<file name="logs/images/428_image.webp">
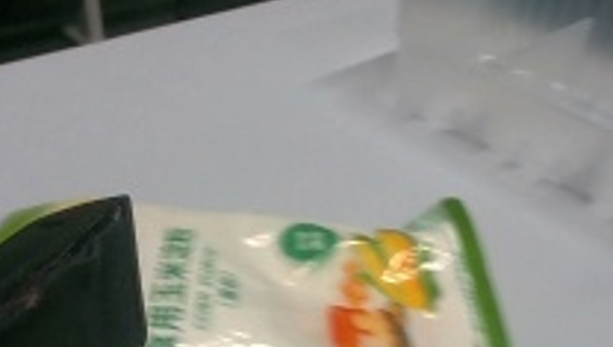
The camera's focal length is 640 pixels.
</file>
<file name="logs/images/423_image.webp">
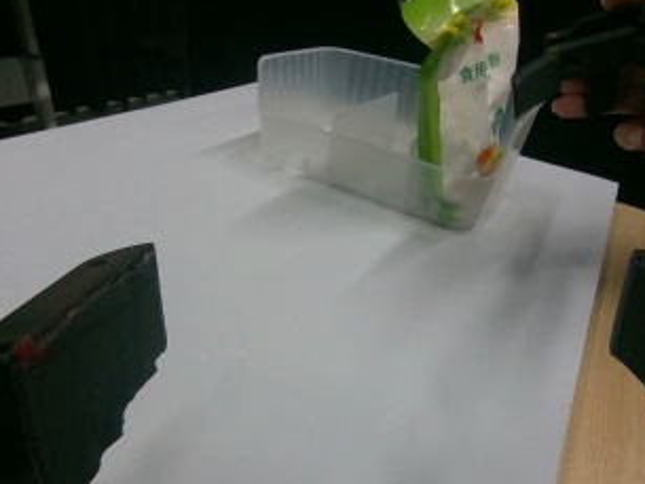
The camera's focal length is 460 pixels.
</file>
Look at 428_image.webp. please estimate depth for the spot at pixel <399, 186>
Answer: The spot at pixel <399, 186> sits 36.2 centimetres from the camera.
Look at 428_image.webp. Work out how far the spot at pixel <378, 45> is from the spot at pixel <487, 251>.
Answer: The vector from the spot at pixel <378, 45> to the spot at pixel <487, 251> has a length of 25.8 centimetres.
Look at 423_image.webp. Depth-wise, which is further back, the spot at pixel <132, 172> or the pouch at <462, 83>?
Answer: Of the spot at pixel <132, 172> and the pouch at <462, 83>, the more distant from the viewpoint is the spot at pixel <132, 172>.
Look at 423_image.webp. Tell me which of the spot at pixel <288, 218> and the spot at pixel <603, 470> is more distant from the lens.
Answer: Given the spot at pixel <288, 218> and the spot at pixel <603, 470>, the farther one from the lens is the spot at pixel <288, 218>.
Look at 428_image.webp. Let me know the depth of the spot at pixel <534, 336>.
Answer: The z-distance from the camera to the spot at pixel <534, 336> is 27.2 centimetres.
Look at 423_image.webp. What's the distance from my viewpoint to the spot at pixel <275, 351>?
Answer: Along the camera's viewing axis, the spot at pixel <275, 351> is 24.0 centimetres out.
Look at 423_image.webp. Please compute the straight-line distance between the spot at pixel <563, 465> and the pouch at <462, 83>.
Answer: As the crow flies, the spot at pixel <563, 465> to the pouch at <462, 83> is 25.4 centimetres.
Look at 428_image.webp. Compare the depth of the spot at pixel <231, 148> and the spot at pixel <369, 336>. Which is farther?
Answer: Depth comparison of the spot at pixel <231, 148> and the spot at pixel <369, 336>: the farther is the spot at pixel <231, 148>.
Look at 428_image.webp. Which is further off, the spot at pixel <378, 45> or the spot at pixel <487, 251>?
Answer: Depth comparison of the spot at pixel <378, 45> and the spot at pixel <487, 251>: the farther is the spot at pixel <378, 45>.
